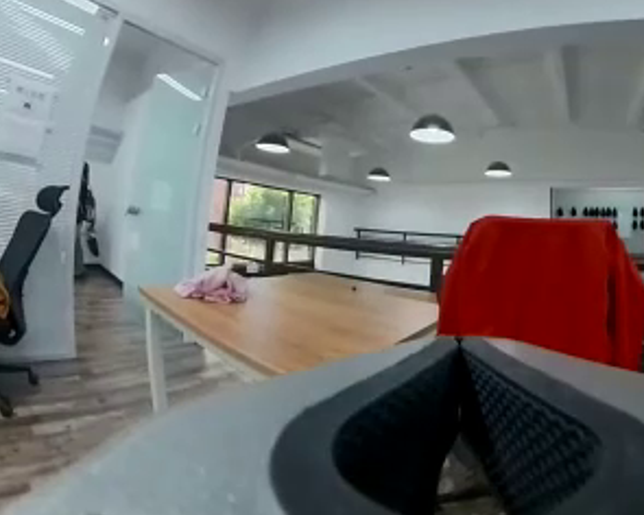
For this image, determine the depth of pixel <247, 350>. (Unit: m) 0.927 meters
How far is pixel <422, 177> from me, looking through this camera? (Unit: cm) 739.4 centimeters
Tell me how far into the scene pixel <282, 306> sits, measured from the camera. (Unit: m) 1.382 meters
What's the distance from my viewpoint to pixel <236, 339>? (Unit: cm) 100.0 centimeters
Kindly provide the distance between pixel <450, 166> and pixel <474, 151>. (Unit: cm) 68.6 centimeters
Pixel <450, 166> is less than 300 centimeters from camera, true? No
